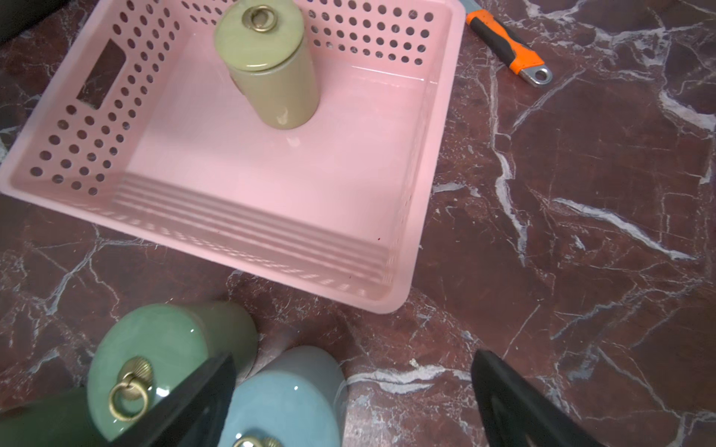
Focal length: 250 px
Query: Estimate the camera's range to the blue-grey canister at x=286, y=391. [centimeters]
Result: 15.1 cm, roughly.
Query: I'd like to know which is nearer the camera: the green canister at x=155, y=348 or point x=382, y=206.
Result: the green canister at x=155, y=348
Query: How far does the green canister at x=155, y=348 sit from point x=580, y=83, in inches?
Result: Close to 18.2 in.
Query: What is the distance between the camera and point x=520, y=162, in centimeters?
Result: Somewhere near 27.0 cm.
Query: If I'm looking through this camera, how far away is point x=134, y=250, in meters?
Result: It's 0.271 m away.
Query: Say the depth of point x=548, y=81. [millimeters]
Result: Point x=548, y=81 sits about 278 mm away.
